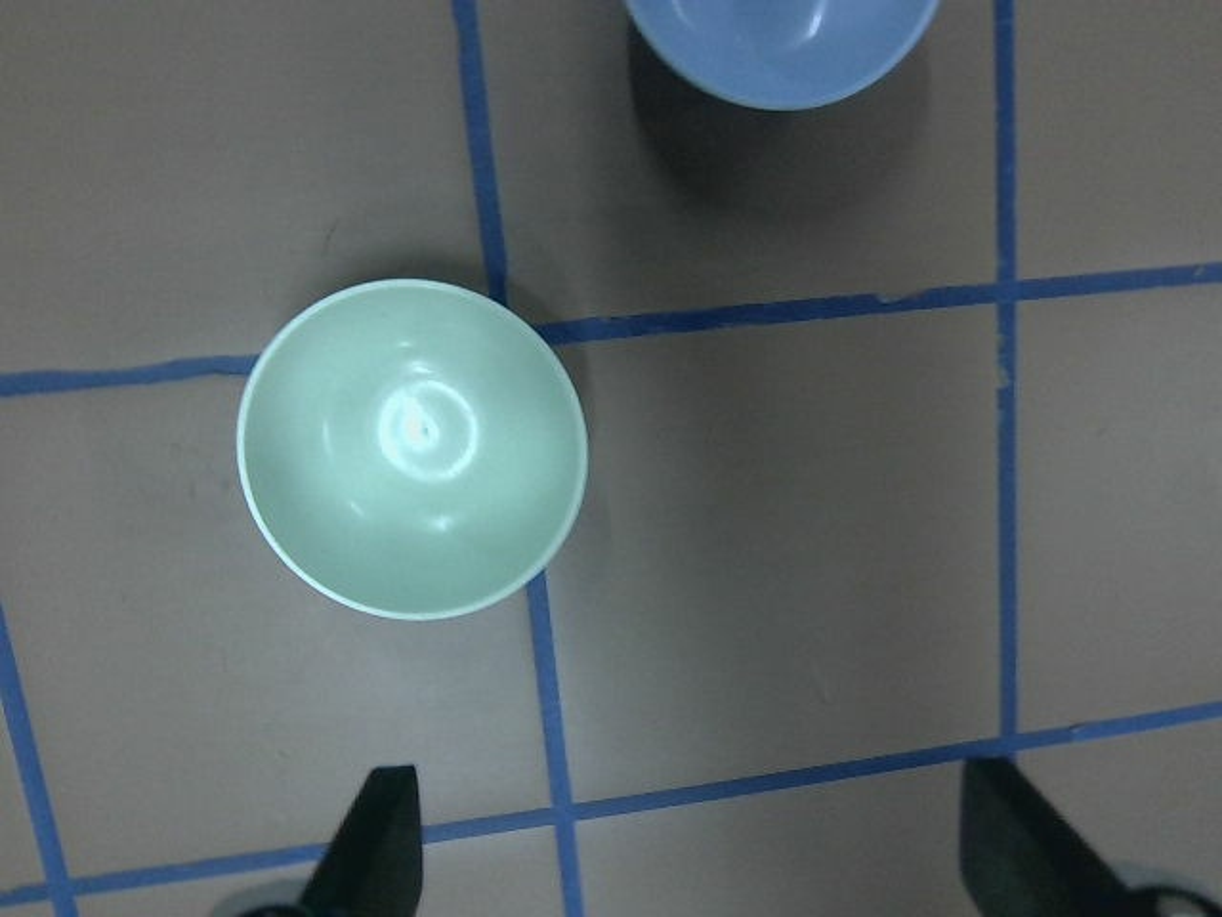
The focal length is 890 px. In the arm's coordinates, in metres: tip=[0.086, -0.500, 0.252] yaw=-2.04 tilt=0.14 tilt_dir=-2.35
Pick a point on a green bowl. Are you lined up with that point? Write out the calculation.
Green bowl: pixel (413, 428)
Going straight down, the gripper lands at: (579, 520)
Error right in the image ~ -0.071 m
Error up in the image ~ 0.036 m
Image right, in the arm's axes = (cos(yaw), sin(yaw)) = (cos(-2.04), sin(-2.04)) = (-0.452, -0.892)
Image up, in the arm's axes = (-sin(yaw), cos(yaw)) = (0.892, -0.452)
Move = error right * image right + error up * image up = -0.071 * (-0.452, -0.892) + 0.036 * (0.892, -0.452) = (0.064, 0.047) m
Target = tip + move = (0.086, -0.500) + (0.064, 0.047) = (0.150, -0.453) m
Length of the move = sqrt(0.064**2 + 0.047**2) = 0.079 m
Lined up (within 0.02 m)? 0.079 >= 0.02, so no
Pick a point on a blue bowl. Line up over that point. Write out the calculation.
Blue bowl: pixel (783, 56)
Going straight down, the gripper lands at: (579, 520)
Error right in the image ~ 0.096 m
Error up in the image ~ 0.195 m
Image right, in the arm's axes = (cos(yaw), sin(yaw)) = (cos(-2.04), sin(-2.04)) = (-0.452, -0.892)
Image up, in the arm's axes = (-sin(yaw), cos(yaw)) = (0.892, -0.452)
Move = error right * image right + error up * image up = 0.096 * (-0.452, -0.892) + 0.195 * (0.892, -0.452) = (0.131, -0.174) m
Target = tip + move = (0.086, -0.500) + (0.131, -0.174) = (0.217, -0.674) m
Length of the move = sqrt(0.131**2 + (-0.174)**2) = 0.218 m
Lined up before moving (within 0.02 m)? 0.218 >= 0.02, so no
